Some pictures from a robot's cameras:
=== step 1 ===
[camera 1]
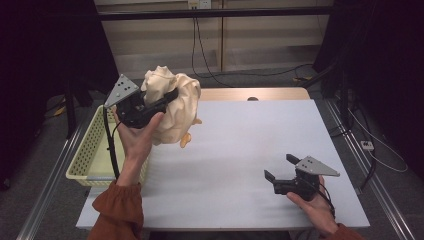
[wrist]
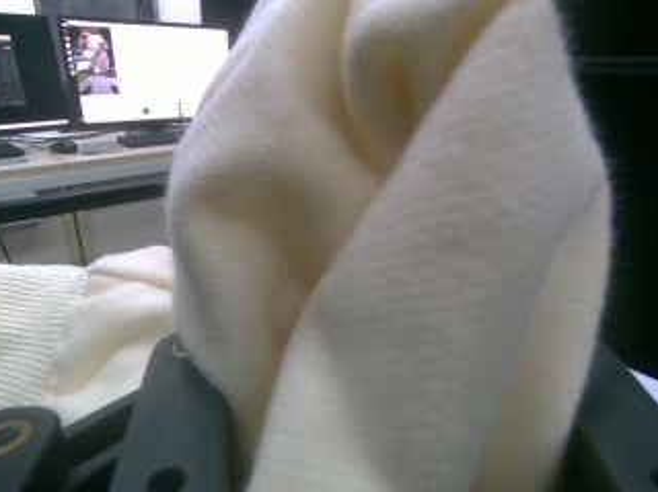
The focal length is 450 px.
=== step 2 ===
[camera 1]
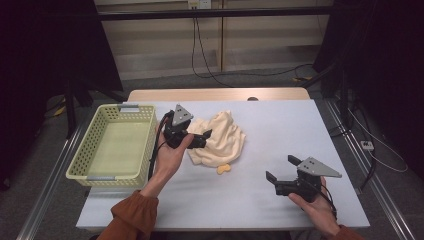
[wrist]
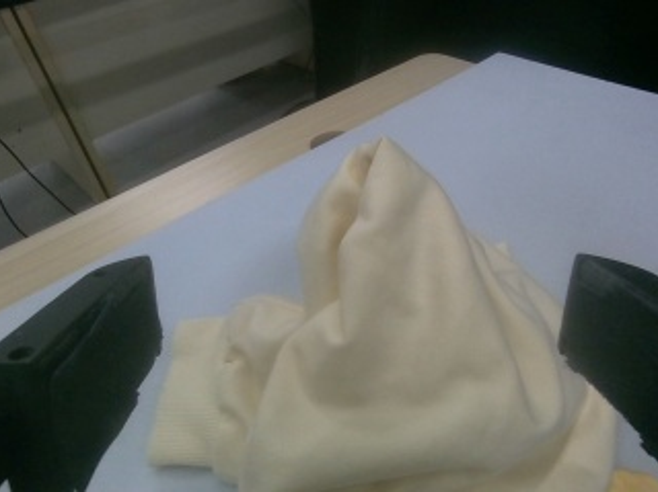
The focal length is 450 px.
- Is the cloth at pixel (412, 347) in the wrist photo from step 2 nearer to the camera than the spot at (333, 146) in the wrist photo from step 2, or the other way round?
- the cloth at pixel (412, 347) in the wrist photo from step 2
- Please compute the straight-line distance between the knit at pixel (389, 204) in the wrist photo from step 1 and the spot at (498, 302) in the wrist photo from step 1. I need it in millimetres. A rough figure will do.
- 17 millimeters
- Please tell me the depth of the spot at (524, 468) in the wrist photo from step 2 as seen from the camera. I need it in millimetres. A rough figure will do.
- 168 millimeters
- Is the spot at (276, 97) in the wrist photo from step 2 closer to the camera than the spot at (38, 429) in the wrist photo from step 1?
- no
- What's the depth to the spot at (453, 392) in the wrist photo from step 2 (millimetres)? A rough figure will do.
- 153 millimeters
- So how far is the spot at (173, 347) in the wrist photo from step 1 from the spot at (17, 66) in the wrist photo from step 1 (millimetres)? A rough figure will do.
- 1699 millimeters
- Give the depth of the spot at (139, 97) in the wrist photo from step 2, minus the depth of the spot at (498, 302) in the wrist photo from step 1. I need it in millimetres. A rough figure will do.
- 1298 millimeters
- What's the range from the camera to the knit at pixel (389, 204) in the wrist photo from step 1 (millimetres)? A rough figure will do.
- 55 millimeters
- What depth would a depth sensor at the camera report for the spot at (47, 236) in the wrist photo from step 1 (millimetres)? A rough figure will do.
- 1239 millimeters
